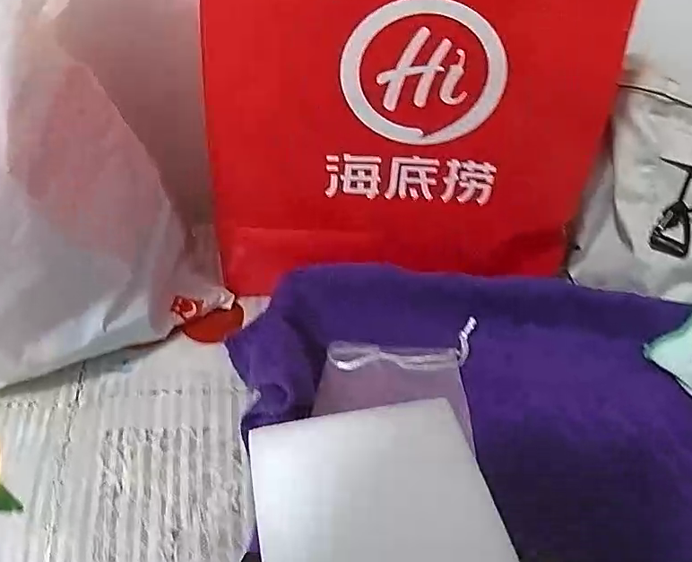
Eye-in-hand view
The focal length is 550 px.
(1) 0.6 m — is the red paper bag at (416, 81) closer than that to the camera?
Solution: Yes
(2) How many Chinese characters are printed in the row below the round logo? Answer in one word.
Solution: Three
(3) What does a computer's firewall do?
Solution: A firewall monitors network traffic and blocks connections that its rules do not allow.
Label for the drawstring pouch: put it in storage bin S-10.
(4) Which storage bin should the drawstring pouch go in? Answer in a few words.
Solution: Storage bin S-10
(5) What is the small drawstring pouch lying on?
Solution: The small drawstring pouch is lying on the purple cloth.
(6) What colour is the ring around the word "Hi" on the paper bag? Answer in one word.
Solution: White
